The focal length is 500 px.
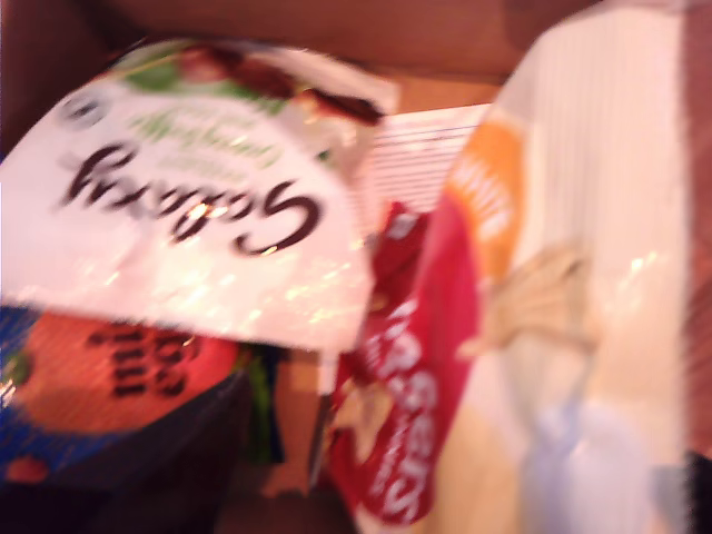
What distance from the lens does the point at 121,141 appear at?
0.451ft

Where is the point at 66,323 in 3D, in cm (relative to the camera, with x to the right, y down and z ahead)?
(-8.2, 1.4, 14.0)

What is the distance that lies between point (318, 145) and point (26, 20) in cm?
10.9

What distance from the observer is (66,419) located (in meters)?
0.138

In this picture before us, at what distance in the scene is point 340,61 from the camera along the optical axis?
20.4 centimetres

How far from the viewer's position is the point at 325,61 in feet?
0.656

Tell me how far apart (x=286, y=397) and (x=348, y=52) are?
14.1 cm

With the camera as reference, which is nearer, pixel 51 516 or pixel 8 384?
pixel 51 516

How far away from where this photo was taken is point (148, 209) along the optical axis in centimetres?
13.4

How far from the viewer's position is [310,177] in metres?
0.147

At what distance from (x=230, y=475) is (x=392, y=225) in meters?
0.106

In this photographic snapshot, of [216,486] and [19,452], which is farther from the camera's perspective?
[19,452]

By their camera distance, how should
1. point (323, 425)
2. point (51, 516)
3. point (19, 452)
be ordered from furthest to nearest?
point (323, 425) → point (19, 452) → point (51, 516)

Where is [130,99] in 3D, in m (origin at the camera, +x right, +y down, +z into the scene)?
(-0.065, -0.049, 0.142)

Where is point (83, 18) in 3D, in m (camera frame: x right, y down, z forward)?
(-0.104, -0.095, 0.188)

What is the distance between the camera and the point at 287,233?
0.142 m

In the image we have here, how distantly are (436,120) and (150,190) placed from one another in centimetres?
11.7

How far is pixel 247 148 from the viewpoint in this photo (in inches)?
5.71

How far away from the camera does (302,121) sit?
166 millimetres

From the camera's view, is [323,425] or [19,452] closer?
[19,452]

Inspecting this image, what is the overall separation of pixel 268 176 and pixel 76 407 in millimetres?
83

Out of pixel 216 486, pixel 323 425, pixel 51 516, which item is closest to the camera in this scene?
pixel 51 516

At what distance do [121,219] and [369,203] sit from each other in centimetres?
9.2
